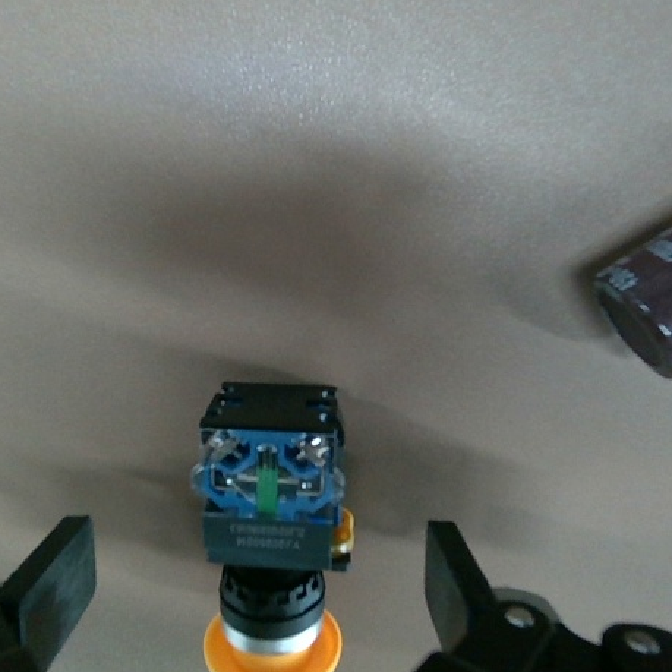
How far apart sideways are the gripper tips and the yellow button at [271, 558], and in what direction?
0.3 cm right.
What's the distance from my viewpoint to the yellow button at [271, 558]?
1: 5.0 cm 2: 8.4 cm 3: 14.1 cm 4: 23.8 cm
3
